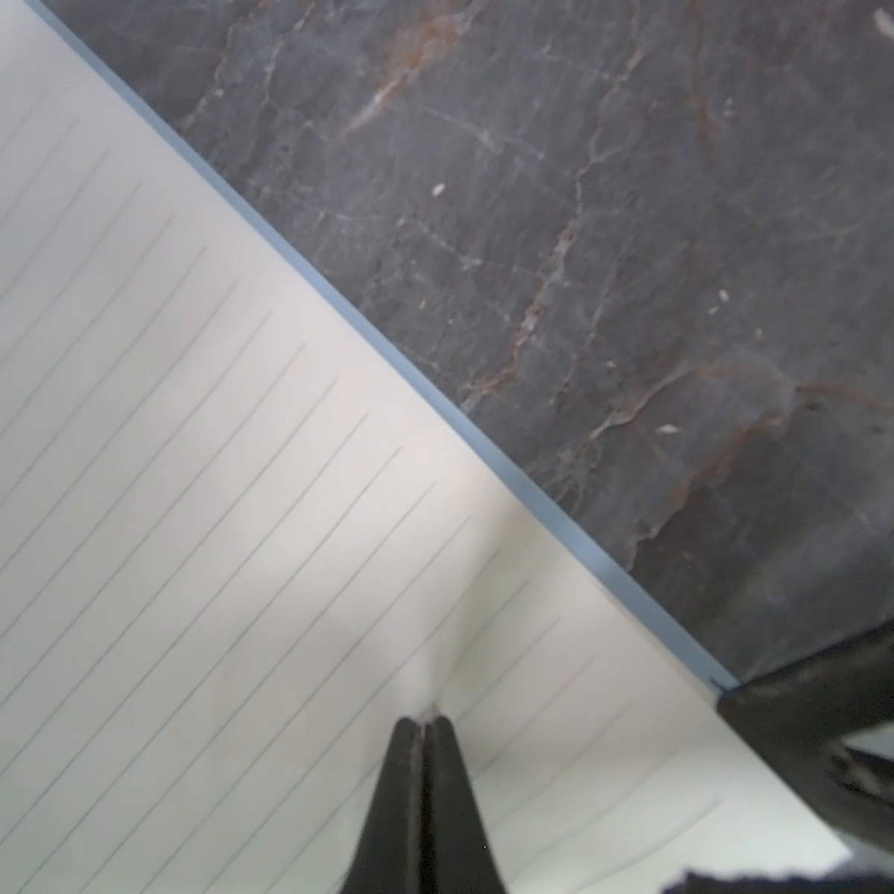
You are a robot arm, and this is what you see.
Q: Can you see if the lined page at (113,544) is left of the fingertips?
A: yes
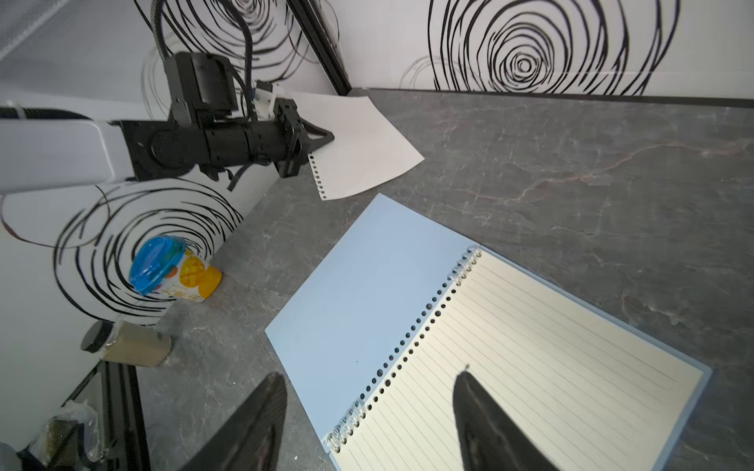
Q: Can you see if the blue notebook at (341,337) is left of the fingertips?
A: yes
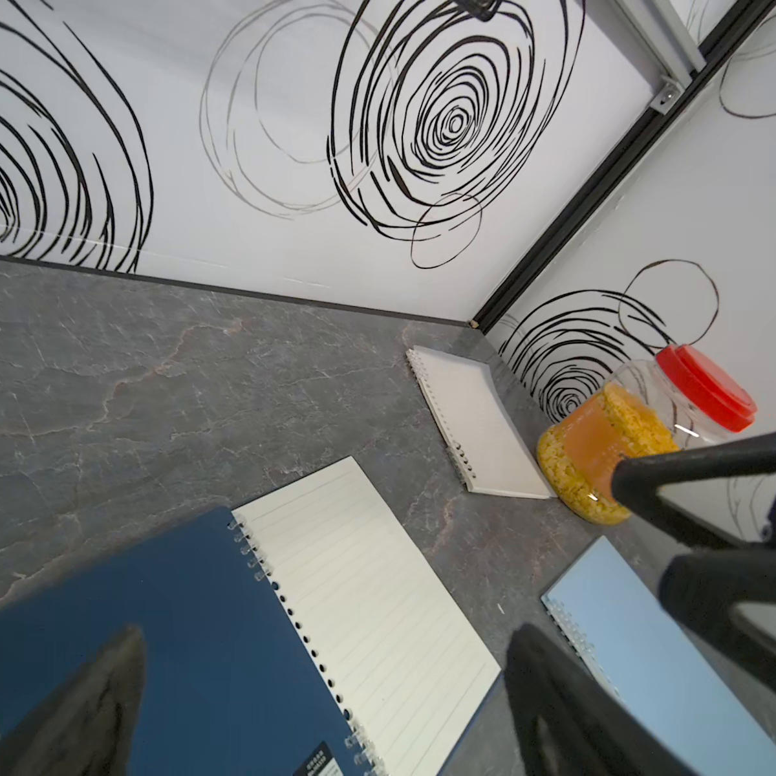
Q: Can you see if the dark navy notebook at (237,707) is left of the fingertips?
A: yes
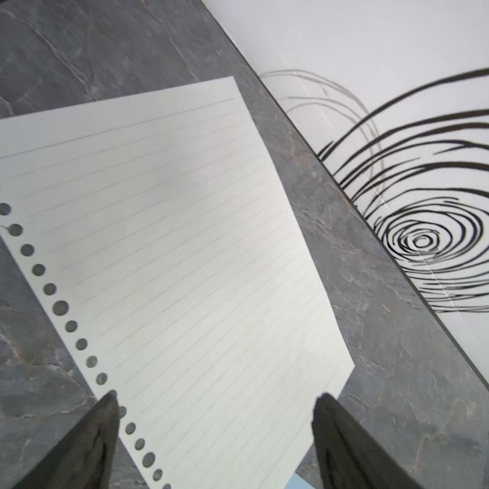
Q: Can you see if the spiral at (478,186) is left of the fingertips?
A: no
